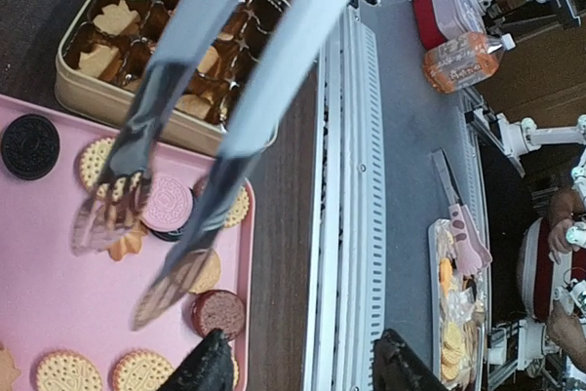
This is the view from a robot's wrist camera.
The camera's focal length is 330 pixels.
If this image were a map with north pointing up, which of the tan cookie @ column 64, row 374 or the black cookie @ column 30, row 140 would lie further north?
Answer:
The black cookie.
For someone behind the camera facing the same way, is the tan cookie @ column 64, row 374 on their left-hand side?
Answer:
Yes.
